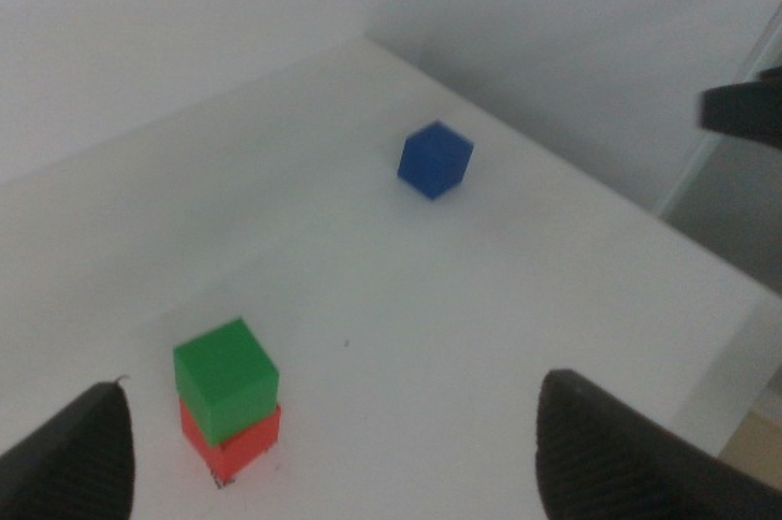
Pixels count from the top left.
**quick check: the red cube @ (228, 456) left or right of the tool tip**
left

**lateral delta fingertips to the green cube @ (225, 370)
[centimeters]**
left 5.8

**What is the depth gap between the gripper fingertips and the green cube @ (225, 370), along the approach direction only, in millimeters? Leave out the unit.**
271

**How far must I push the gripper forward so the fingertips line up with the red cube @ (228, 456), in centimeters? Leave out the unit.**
27.8

